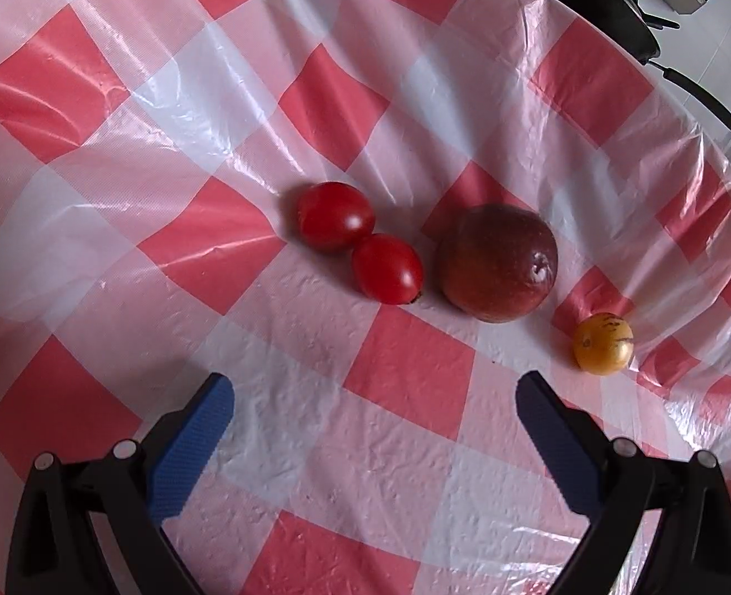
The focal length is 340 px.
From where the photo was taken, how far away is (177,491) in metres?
0.066

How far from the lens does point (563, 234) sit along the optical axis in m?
0.189

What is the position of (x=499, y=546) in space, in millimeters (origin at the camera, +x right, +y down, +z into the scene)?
(56, 109, 111)

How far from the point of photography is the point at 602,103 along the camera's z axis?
0.422 ft

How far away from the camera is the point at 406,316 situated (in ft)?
0.567

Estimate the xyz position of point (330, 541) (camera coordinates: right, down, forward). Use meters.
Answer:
(-0.013, 0.085, 0.097)

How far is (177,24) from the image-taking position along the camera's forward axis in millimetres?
98

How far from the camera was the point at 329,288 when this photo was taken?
0.543 ft

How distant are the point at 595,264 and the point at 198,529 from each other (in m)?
0.255

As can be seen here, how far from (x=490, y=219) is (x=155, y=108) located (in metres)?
0.163

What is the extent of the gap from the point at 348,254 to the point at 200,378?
0.328ft

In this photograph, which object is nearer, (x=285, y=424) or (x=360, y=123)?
(x=285, y=424)

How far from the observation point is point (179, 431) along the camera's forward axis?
7.5 cm

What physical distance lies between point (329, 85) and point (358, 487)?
19.2 cm

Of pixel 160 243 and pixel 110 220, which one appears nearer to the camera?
pixel 110 220

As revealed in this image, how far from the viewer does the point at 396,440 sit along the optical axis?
130 millimetres

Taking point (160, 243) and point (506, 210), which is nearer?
point (160, 243)

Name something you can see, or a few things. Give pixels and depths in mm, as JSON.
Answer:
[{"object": "small yellow fruit", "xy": [603, 344], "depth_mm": 176}, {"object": "red-and-white checked tablecloth", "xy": [411, 365], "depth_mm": 156}, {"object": "dark red apple", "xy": [497, 262], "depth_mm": 148}]
